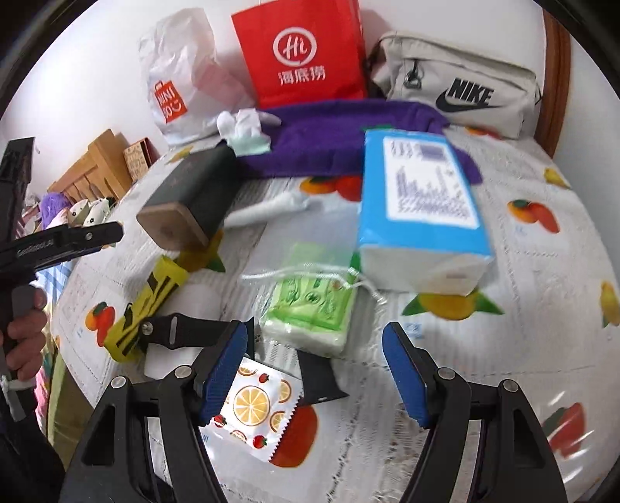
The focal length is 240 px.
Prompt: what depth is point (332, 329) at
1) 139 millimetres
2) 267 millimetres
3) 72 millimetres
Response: 1

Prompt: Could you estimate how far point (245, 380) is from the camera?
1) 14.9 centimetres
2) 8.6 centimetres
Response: 1

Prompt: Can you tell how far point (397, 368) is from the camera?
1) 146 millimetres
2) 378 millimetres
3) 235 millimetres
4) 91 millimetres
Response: 4

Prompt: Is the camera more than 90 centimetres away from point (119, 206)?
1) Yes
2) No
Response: 2

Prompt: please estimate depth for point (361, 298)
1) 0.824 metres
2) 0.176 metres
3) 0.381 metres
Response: 2

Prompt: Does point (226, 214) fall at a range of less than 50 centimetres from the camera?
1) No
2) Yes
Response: 2

